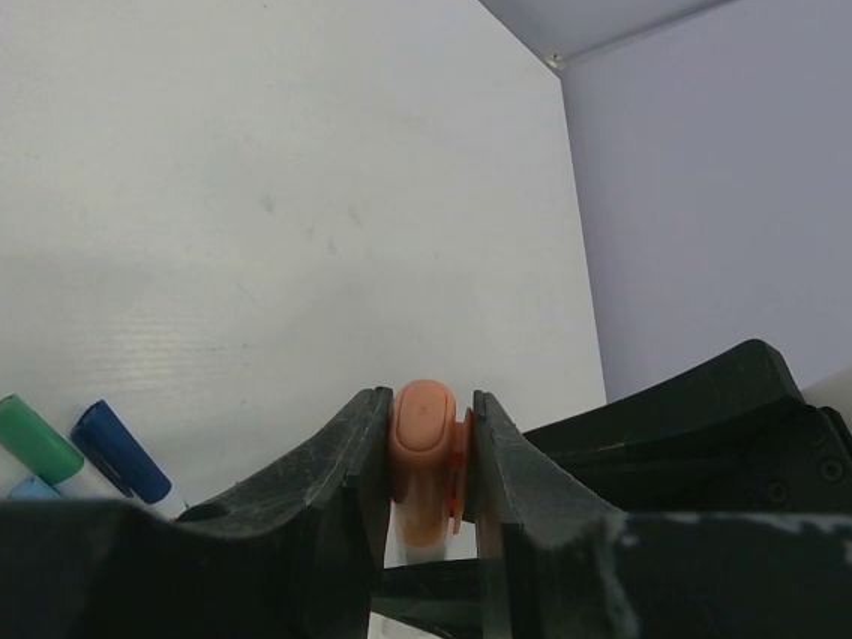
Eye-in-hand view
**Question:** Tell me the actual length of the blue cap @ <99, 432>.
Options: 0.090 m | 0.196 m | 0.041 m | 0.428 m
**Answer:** 0.041 m

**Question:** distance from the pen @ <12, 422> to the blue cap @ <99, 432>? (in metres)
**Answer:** 0.026 m

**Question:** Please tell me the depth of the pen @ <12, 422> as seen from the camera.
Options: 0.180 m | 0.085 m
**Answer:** 0.180 m

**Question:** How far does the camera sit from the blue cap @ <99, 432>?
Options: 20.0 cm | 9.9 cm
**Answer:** 20.0 cm

